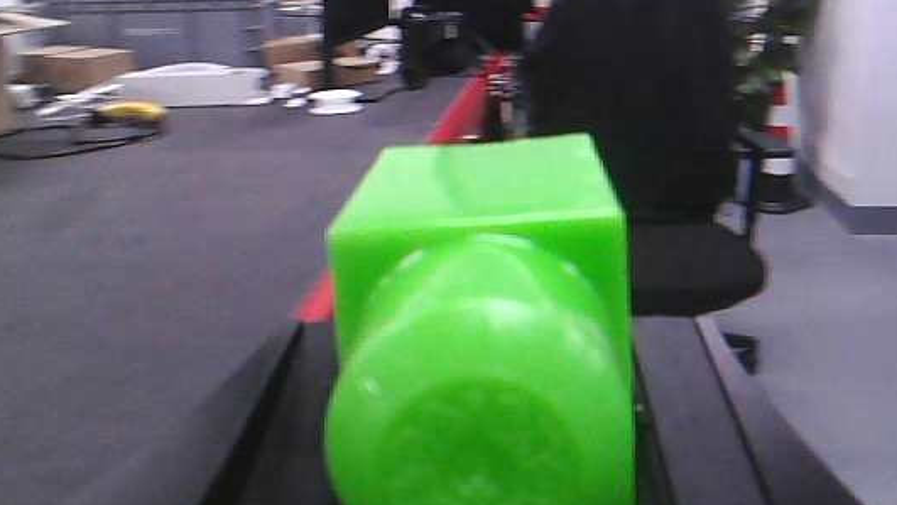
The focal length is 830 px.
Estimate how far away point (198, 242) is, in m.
1.099
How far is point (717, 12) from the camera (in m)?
2.101
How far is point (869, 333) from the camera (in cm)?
228.7
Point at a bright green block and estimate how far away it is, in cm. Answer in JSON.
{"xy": [482, 414], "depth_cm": 7.9}
